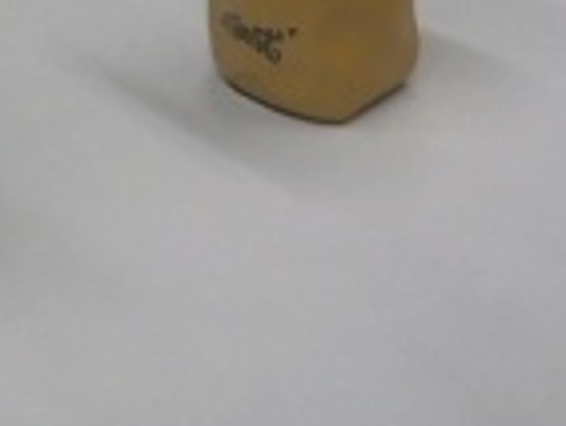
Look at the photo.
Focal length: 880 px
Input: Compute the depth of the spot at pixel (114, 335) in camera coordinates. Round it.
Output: 0.25 m
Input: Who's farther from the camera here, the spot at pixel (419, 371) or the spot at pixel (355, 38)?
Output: the spot at pixel (355, 38)
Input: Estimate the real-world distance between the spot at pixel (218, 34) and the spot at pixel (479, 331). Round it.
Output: 0.16 m
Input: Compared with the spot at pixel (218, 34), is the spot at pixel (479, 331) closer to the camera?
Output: yes
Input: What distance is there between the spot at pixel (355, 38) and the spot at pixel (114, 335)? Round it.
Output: 0.14 m
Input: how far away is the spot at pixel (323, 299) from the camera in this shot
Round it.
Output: 0.26 m
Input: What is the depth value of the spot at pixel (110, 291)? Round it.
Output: 0.26 m
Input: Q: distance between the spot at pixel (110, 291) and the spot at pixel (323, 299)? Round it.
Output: 0.06 m
